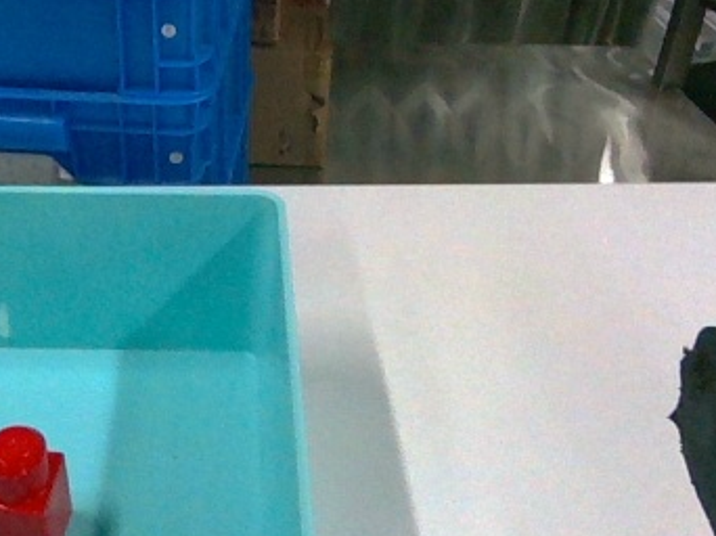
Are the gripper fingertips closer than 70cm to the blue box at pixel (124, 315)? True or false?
True

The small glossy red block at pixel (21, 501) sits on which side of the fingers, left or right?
My answer: left.

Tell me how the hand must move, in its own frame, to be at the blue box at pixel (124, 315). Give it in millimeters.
The fingertips will meet the blue box at pixel (124, 315) after a gripper-frame move of 74mm to the left, 229mm down and 263mm forward.

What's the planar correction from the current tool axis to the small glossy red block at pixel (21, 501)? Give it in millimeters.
Move the gripper 95mm to the left and 212mm down.

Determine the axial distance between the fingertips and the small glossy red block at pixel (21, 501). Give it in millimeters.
Close to 135mm.

